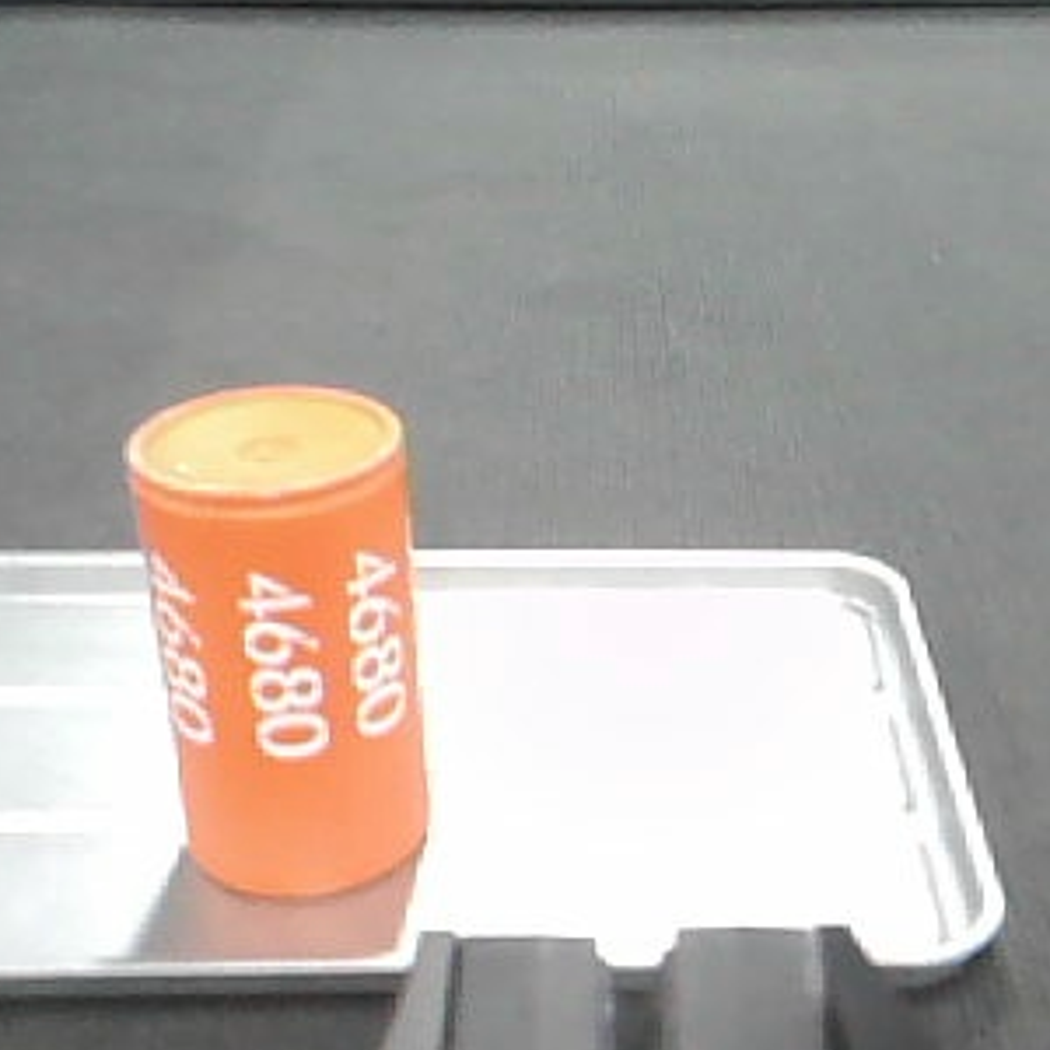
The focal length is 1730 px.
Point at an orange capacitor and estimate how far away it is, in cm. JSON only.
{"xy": [271, 488], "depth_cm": 27.8}
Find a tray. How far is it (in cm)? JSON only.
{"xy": [673, 736], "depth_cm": 35.8}
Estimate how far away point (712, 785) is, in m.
0.34
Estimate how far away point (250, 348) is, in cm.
55.1
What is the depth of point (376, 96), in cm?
82.3
